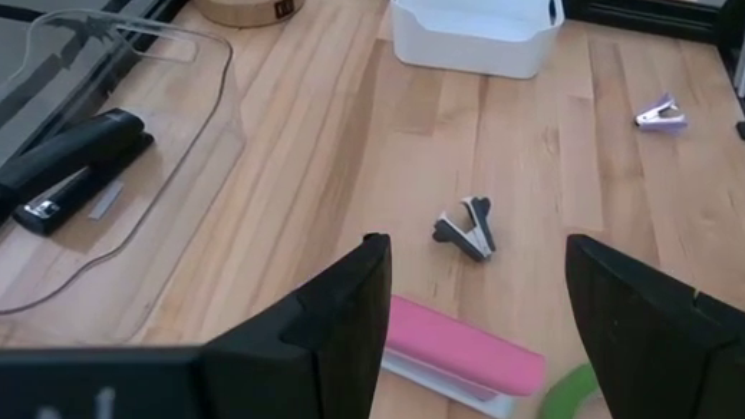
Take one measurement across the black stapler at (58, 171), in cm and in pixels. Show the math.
Actual span ≈ 5.8 cm
Edges: (37, 146), (85, 203)
Span in the image = √((85 − 37)² + (203 − 146)²) = 75 px
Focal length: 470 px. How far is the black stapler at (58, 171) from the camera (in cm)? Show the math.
Distance from the camera = focal length × actual span ÷ span in the image = 470 × 5.8 ÷ 75 = 36.3 cm
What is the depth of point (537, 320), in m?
0.387
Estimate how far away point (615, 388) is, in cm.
8.4
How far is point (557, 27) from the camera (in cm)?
51.8
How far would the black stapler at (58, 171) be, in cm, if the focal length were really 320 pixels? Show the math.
Distance from the camera = focal length × actual span ÷ span in the image = 320 × 5.8 ÷ 75 = 24.7 cm
